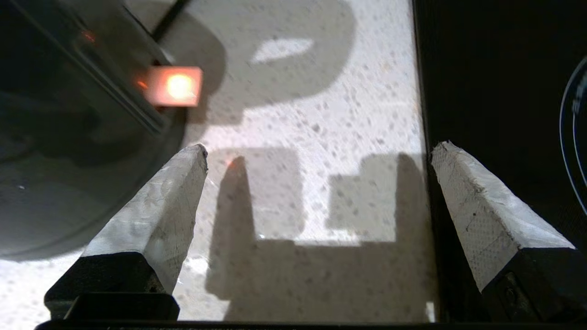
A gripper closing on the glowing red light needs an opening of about 2.3 centimetres.
